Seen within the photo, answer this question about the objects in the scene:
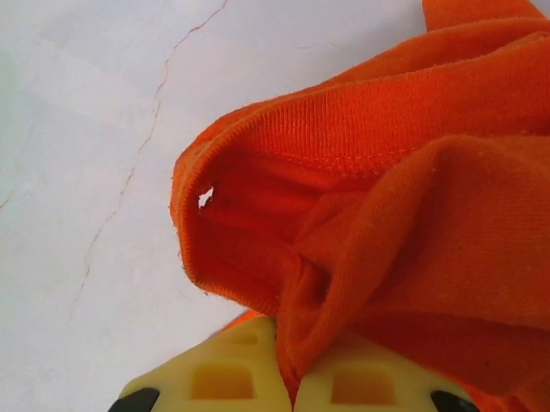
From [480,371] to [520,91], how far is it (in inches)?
2.61

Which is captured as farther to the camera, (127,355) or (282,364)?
(127,355)

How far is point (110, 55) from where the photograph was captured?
11.32 inches

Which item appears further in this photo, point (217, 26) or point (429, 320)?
point (217, 26)

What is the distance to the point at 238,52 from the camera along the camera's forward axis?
0.233 meters

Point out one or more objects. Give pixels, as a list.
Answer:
- t-shirt (463,203)

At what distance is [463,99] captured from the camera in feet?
0.305

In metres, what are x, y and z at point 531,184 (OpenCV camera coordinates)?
(0.051, -0.004, 0.082)

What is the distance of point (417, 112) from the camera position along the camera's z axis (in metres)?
0.092

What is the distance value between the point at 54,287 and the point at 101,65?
0.151 m

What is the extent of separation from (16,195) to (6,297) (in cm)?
7.2

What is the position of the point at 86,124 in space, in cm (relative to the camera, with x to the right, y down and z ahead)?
(-12.7, -5.5, 28.7)

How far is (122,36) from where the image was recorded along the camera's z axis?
286mm

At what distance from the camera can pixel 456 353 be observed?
3.87 inches

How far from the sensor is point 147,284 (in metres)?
0.235

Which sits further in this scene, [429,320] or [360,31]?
[360,31]

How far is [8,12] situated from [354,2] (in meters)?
0.326

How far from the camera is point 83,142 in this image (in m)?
0.285
